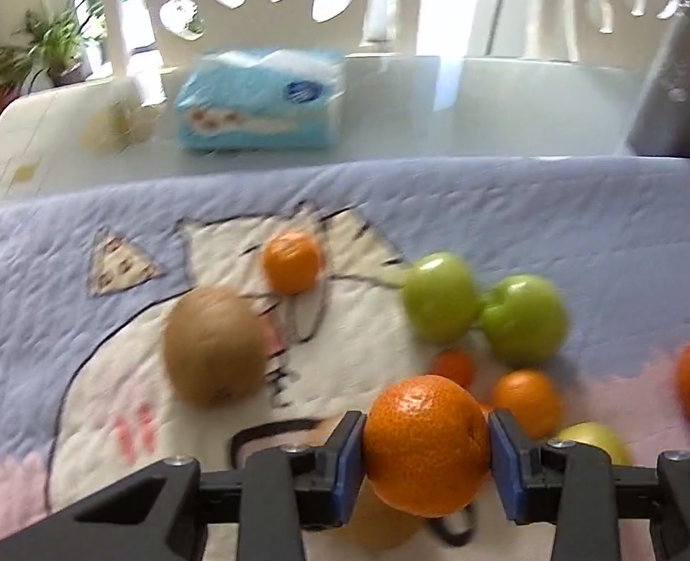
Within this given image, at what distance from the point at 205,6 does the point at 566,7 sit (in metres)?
0.44

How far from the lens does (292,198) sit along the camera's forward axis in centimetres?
36.3

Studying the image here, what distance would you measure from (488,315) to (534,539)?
0.12m

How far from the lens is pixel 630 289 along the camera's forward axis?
12.86 inches

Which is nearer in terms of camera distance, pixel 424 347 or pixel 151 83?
pixel 424 347

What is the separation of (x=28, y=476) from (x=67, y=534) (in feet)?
0.79

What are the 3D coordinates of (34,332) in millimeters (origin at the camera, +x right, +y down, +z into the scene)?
(-204, 32, 306)

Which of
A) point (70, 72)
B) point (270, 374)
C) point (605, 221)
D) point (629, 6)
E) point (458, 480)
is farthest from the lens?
point (70, 72)

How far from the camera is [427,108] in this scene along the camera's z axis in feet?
1.57

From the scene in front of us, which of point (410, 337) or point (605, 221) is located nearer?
point (410, 337)

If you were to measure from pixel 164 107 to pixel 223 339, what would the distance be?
0.32m

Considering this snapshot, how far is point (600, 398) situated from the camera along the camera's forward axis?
0.28 m

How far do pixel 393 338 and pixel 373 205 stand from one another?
0.331 ft

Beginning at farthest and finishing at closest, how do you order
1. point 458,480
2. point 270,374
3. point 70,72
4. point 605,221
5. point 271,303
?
point 70,72 → point 605,221 → point 271,303 → point 270,374 → point 458,480

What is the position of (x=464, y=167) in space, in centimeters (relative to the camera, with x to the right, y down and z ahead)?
(8.6, -8.3, 38.0)

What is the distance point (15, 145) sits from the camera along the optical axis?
0.47 meters

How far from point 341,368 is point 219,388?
7.0cm

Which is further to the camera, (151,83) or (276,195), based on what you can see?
(151,83)

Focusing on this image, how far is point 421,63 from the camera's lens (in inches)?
20.77

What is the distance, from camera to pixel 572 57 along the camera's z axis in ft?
2.02

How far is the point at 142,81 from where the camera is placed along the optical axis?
0.52 meters

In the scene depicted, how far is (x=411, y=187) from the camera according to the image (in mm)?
370

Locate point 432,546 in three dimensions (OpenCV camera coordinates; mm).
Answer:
(39, 130, 237)
